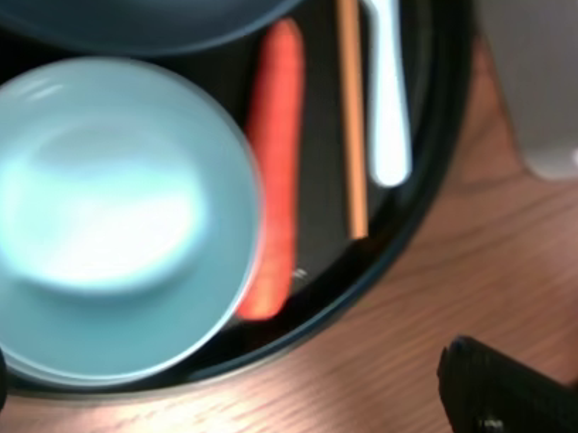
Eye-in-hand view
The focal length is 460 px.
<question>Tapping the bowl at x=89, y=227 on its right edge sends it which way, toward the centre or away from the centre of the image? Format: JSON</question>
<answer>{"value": "away from the centre"}</answer>
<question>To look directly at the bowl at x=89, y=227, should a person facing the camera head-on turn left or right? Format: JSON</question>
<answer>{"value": "right"}</answer>
